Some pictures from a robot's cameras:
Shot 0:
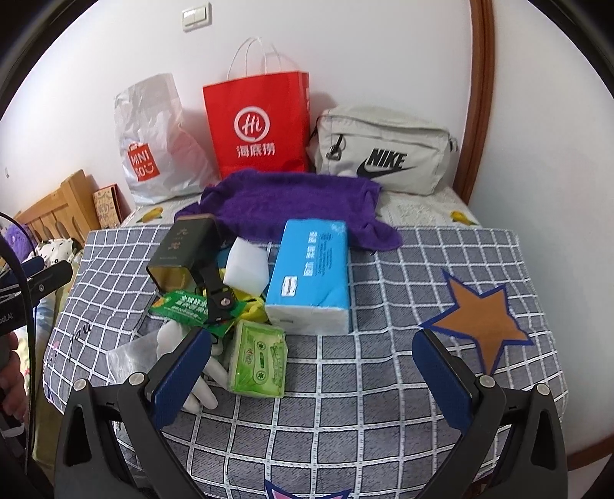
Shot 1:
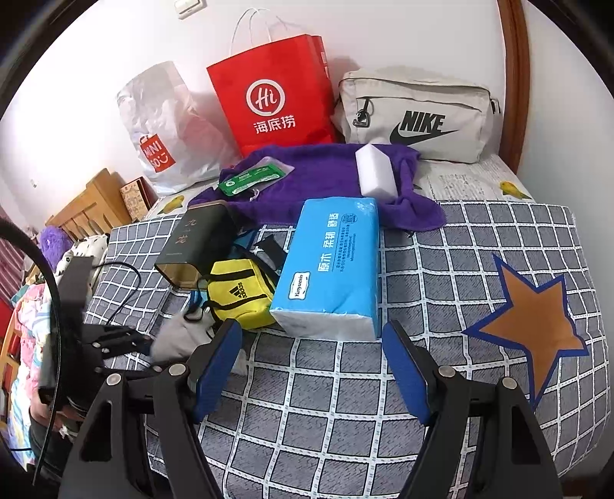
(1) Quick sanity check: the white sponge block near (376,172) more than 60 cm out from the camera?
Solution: no
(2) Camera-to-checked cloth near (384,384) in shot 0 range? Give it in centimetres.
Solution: around 21.4 cm
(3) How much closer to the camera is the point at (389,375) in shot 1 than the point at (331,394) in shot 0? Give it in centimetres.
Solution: 3.1 cm
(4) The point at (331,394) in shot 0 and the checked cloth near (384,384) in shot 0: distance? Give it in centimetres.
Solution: around 5.6 cm
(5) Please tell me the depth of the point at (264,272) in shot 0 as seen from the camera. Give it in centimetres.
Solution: around 29.4 cm
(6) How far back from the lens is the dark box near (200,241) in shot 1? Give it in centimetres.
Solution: around 27.6 cm
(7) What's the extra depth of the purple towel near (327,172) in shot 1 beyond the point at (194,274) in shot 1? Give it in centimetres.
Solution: around 15.1 cm
